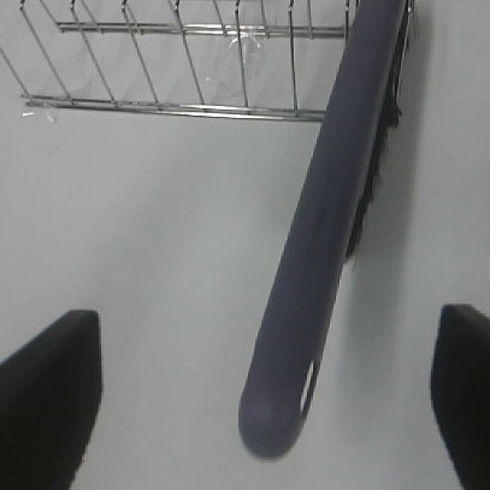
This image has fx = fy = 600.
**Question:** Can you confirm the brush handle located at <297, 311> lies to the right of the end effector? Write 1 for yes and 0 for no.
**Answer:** 1

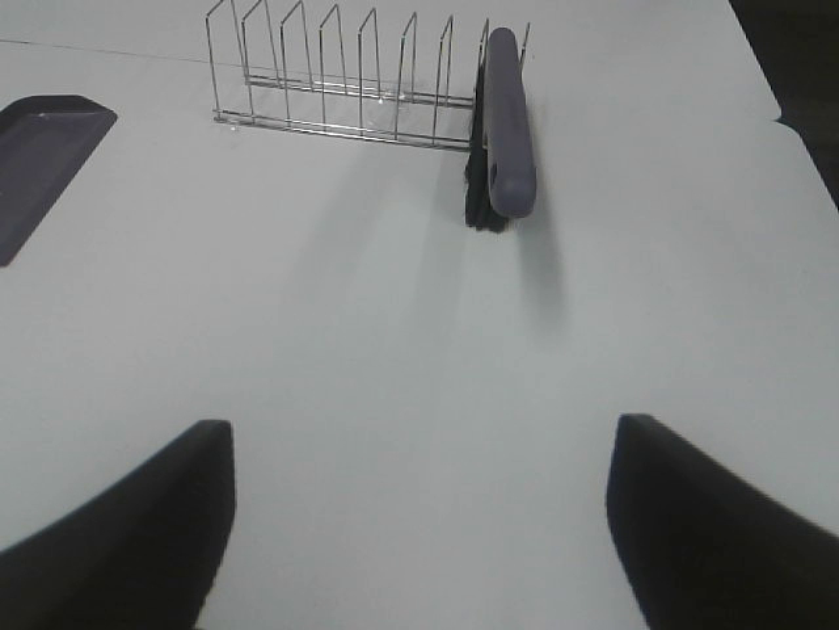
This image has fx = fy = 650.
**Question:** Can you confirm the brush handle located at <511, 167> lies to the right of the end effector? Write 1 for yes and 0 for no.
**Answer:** 1

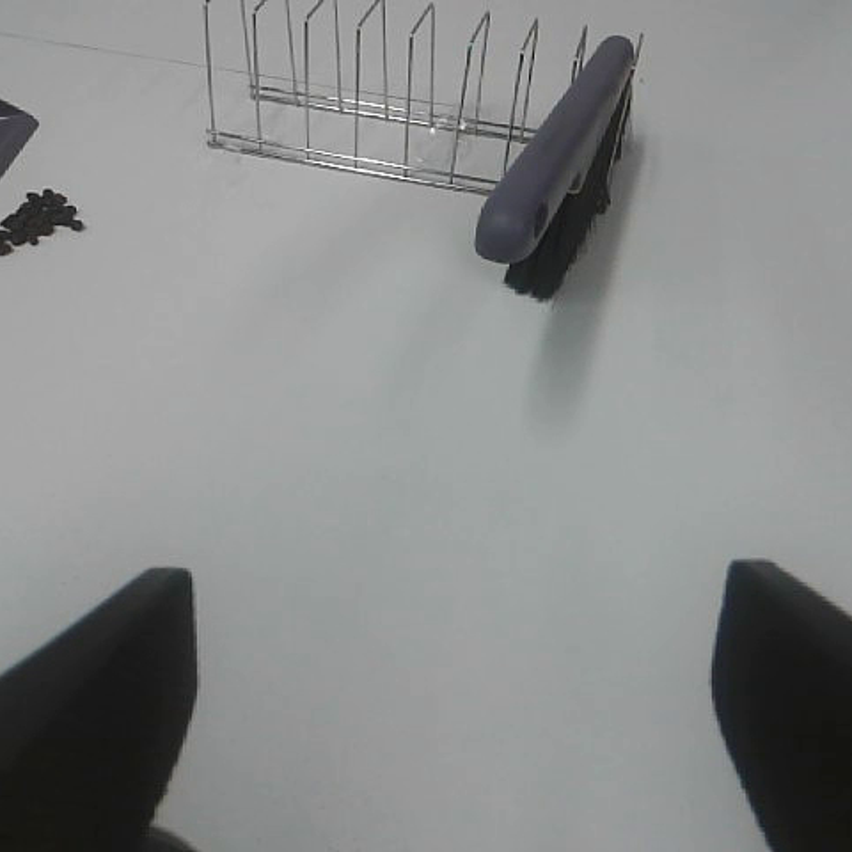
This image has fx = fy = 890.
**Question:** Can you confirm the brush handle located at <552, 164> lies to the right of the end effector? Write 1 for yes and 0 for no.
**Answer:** 1

